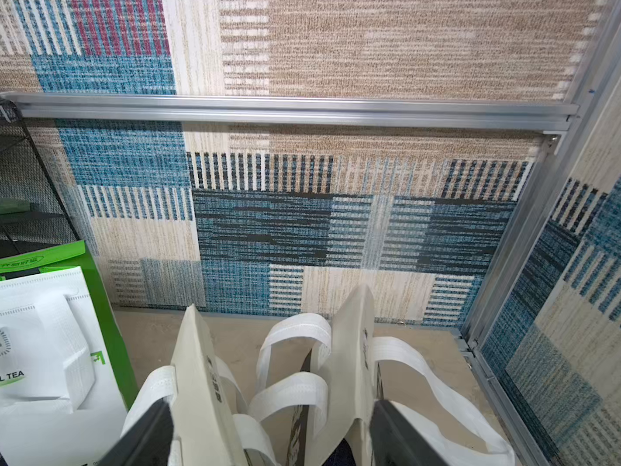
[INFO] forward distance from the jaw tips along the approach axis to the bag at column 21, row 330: 154 millimetres
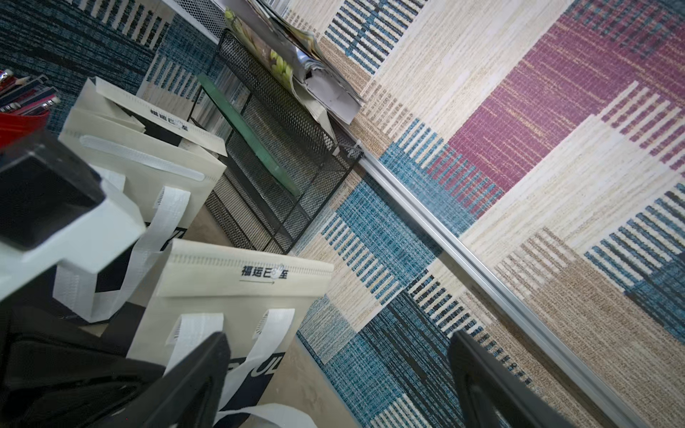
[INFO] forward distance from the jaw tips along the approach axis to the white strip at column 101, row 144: 131 millimetres
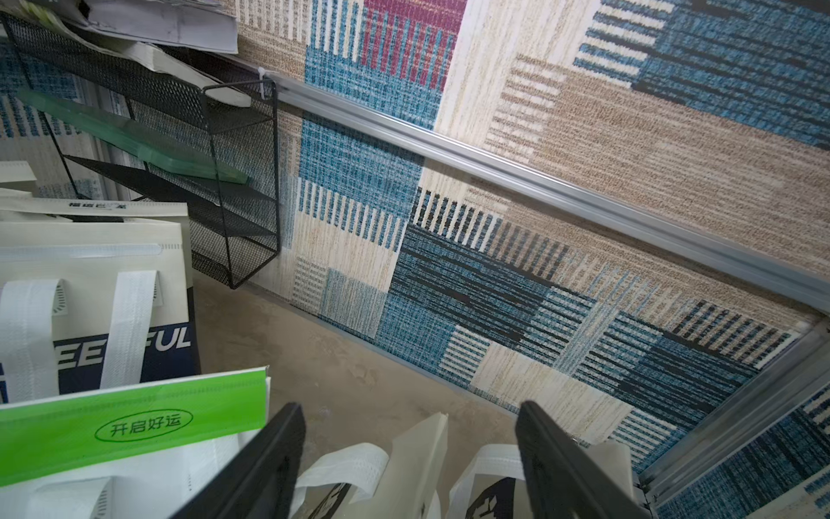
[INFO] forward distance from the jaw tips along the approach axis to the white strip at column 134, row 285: 148 millimetres
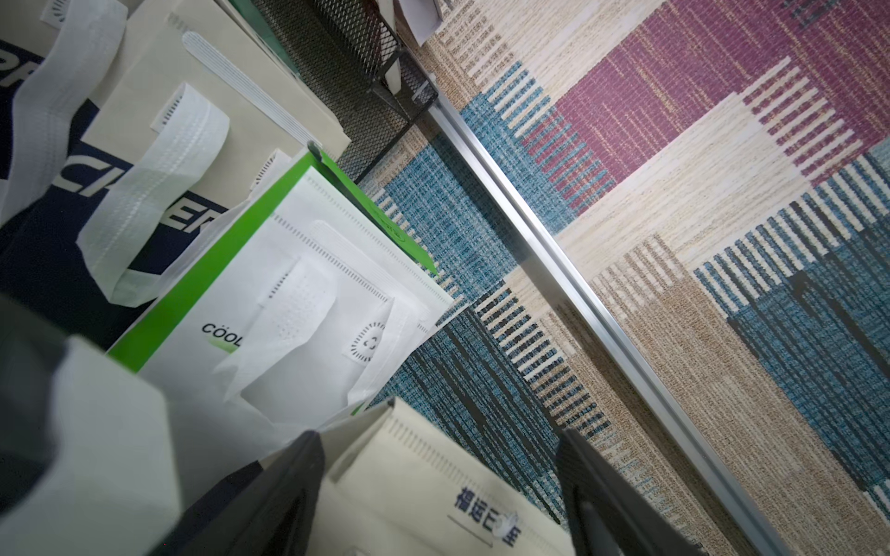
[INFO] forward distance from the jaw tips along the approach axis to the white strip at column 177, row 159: 107 millimetres
